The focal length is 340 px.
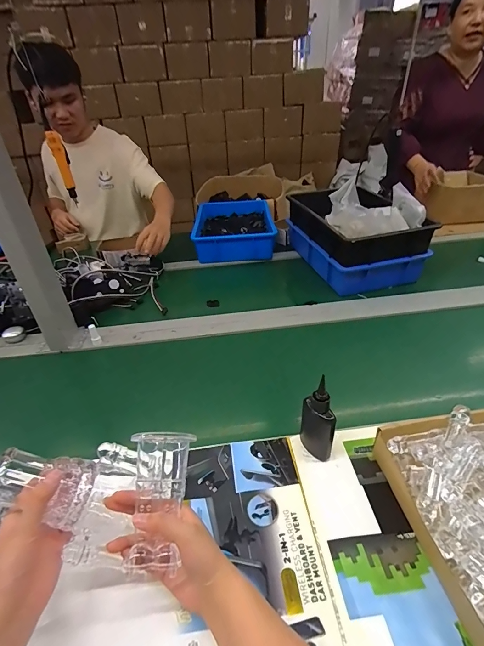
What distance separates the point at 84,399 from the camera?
84.3 centimetres

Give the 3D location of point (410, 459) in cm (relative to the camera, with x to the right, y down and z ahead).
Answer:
(23.7, 19.2, 47.5)

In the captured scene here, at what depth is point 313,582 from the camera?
1.252 ft

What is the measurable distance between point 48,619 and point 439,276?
1.349 m

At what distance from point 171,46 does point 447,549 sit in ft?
9.037

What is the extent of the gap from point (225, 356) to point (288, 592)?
1.656ft

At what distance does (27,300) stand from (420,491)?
89.4 centimetres

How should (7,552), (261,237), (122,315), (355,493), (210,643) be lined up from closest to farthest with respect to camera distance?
(7,552)
(210,643)
(355,493)
(122,315)
(261,237)

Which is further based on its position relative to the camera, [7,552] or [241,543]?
[241,543]

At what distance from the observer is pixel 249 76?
2382 mm

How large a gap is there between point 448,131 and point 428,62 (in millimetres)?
270

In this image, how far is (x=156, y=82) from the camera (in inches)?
89.24

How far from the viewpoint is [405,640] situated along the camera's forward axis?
33.7cm

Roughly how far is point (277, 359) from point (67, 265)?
68.4 cm

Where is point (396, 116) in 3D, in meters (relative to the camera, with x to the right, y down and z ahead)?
(0.559, -0.747, 1.219)

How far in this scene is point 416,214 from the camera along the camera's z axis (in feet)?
2.831

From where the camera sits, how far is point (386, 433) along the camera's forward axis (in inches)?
18.99

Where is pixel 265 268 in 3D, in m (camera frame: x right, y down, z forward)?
(0.078, -0.183, 1.135)

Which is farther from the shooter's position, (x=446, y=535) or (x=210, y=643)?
(x=446, y=535)

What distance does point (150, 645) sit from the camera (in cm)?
34.2

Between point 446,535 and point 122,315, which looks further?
point 122,315

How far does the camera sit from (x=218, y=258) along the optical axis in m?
1.106

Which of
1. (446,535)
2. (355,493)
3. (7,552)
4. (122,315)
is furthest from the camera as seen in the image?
(122,315)
